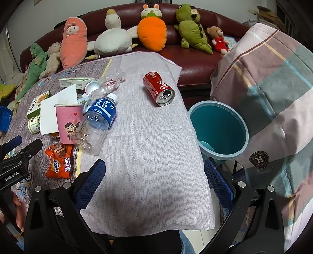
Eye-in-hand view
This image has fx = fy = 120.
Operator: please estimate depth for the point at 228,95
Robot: Around 42.9 cm.
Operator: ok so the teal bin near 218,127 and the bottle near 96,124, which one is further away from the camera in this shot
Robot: The teal bin.
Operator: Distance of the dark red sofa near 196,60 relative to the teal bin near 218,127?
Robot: Around 45.9 cm.
